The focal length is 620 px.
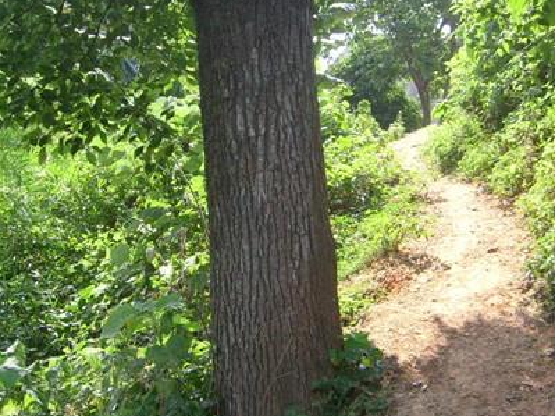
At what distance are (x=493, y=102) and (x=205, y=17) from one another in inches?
260

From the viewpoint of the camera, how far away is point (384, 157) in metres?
8.74

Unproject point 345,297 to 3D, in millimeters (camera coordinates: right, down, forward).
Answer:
(558, 731, 5139)

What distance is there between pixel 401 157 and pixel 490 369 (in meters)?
8.07

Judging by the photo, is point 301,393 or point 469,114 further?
point 469,114

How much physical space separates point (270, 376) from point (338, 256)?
3.00 meters

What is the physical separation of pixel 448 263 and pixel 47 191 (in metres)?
5.51

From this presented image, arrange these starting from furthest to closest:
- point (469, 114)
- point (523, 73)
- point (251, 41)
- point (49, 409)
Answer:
point (469, 114), point (523, 73), point (49, 409), point (251, 41)

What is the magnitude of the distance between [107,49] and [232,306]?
2.12 m

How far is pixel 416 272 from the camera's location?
548cm

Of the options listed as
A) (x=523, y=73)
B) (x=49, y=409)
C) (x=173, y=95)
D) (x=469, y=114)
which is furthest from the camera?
(x=469, y=114)

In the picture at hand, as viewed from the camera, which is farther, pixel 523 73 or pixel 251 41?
pixel 523 73

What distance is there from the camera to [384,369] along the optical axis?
3864mm

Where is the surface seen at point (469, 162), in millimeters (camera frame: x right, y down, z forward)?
(2563, -614, 8400)

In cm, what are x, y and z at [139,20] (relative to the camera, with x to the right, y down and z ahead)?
(-97, -132, 436)

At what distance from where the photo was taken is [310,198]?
10.8ft

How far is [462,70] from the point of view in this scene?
1052 cm

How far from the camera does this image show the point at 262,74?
10.2ft

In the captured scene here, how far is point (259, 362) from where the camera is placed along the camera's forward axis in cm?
329

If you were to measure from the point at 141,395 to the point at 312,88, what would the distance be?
1.97 meters

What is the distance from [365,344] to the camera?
145 inches

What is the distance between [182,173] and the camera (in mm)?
4595

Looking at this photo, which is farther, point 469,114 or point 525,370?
point 469,114
